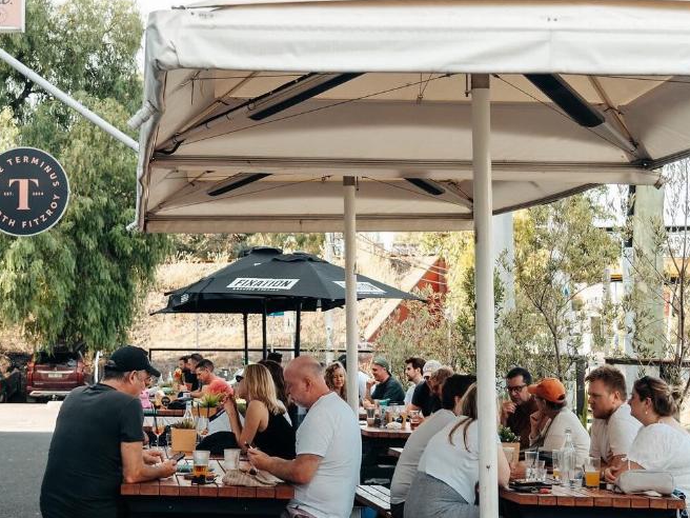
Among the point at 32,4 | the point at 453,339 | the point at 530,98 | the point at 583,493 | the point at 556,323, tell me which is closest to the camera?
the point at 583,493

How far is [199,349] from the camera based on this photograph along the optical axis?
26.3 metres

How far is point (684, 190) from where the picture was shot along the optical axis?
33.9ft

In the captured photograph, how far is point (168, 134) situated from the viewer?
6393mm

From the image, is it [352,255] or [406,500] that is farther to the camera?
[352,255]

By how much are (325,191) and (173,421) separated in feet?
9.04

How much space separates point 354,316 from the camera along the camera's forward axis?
30.8 feet

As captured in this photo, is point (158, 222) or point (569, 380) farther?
point (569, 380)

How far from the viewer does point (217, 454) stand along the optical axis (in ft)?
26.6

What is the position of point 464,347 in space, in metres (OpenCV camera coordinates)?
(1.53, 1.14, 14.67)

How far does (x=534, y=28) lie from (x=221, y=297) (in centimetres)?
944

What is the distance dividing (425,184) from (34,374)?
814 inches

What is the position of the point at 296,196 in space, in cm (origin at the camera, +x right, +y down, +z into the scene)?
(-42, -54, 975)

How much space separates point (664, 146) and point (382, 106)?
1.82 metres

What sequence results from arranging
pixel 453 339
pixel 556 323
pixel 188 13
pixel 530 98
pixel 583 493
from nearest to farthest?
pixel 188 13 < pixel 583 493 < pixel 530 98 < pixel 556 323 < pixel 453 339

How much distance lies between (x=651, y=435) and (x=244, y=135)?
2951 millimetres

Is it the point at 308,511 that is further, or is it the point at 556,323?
the point at 556,323

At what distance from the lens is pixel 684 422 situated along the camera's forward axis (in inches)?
488

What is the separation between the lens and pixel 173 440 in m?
7.09

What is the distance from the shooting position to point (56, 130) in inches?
1125

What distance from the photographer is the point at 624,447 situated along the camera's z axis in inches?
272

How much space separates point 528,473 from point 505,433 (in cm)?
63

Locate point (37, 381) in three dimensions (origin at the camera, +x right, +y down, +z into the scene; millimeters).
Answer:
(-7575, 3021, 27524)
